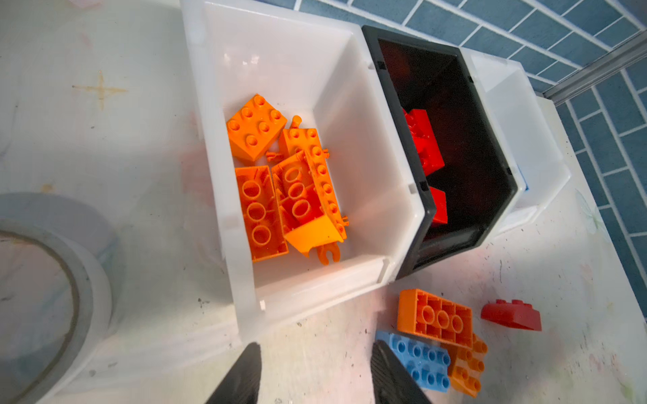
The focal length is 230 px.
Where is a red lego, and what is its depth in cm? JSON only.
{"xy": [515, 314], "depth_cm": 23.1}
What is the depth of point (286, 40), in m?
0.154
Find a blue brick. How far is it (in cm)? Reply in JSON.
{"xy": [423, 358], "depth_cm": 18.9}
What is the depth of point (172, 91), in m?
0.185
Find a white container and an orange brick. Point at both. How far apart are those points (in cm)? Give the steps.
White container: at (293, 56), depth: about 16.7 cm
Orange brick: at (268, 244), depth: about 16.5 cm
Offset across the image: about 13.1 cm
Depth offset = 16.7 - 16.5 = 0.2 cm
Distance = sqrt(offset across the image^2 + depth offset^2) = sqrt(13.1^2 + 0.2^2) = 13.1 cm
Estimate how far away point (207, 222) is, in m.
0.170
